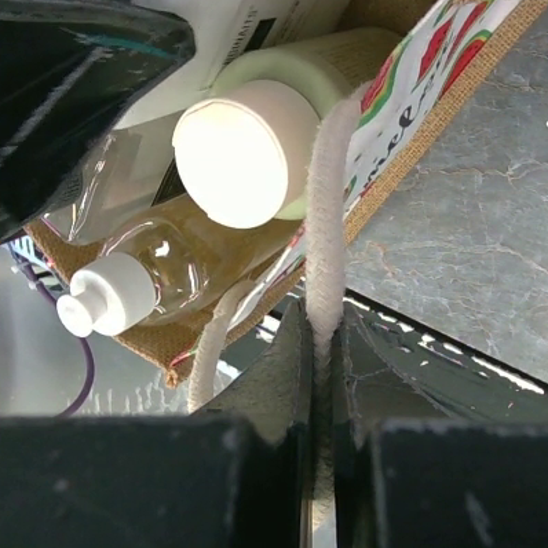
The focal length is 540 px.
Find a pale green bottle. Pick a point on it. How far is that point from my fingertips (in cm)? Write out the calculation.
Where the fingertips would meet: pixel (325, 320), depth: about 14.9 cm
Pale green bottle: pixel (243, 154), depth: about 18.2 cm
Ahead = object depth - fingertip depth = 18.2 - 14.9 = 3.3 cm
Right of the fingertips: about -2.8 cm
Down from the fingertips: about -5.2 cm
Distance = sqrt(ahead^2 + right^2 + down^2) = sqrt(3.3^2 + (-2.8)^2 + (-5.2)^2) = 6.8 cm
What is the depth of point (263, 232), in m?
0.245
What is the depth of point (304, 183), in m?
0.203
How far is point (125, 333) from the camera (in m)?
0.253
